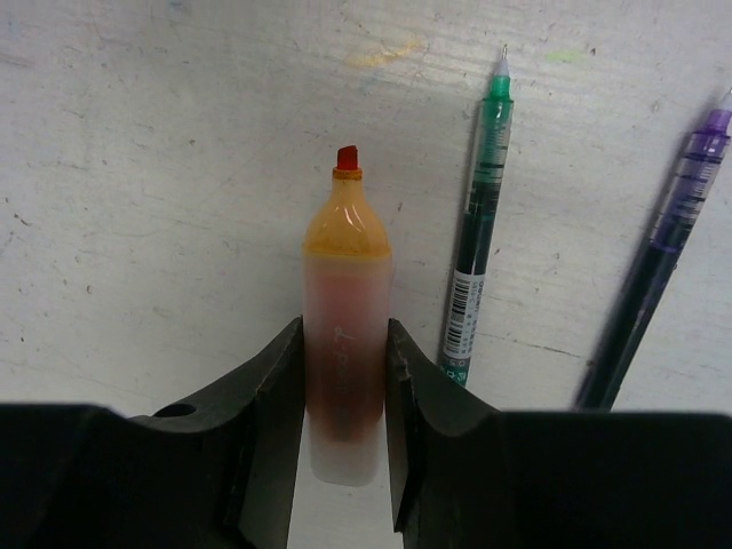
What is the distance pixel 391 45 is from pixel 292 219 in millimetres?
61

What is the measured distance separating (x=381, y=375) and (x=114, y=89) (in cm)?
12.5

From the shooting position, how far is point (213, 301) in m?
0.164

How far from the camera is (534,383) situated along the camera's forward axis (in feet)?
0.523

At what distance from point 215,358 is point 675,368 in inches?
6.49

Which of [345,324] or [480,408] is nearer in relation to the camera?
[480,408]

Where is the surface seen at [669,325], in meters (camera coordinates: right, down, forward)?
(0.100, 0.015, 0.147)

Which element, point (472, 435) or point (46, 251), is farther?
point (46, 251)

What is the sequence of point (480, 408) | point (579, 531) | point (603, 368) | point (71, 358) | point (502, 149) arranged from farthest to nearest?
1. point (71, 358)
2. point (603, 368)
3. point (502, 149)
4. point (480, 408)
5. point (579, 531)

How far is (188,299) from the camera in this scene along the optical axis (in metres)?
0.164

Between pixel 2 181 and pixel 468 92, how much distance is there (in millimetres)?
163

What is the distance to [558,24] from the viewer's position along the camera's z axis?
0.123 m

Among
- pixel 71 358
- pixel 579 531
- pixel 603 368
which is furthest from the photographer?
pixel 71 358

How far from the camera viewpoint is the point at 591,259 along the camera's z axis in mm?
143

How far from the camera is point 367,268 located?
0.126 metres

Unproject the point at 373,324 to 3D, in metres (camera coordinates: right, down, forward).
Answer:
(0.002, 0.013, 0.133)

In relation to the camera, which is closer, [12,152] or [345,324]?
[345,324]

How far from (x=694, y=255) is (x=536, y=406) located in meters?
0.071

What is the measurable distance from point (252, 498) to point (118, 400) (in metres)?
0.142

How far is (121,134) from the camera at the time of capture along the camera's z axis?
0.482ft

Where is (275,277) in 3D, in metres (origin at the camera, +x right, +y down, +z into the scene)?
(-0.032, -0.001, 0.158)

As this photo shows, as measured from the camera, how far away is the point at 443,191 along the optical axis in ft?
0.463

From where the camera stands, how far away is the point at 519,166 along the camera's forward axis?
0.446ft
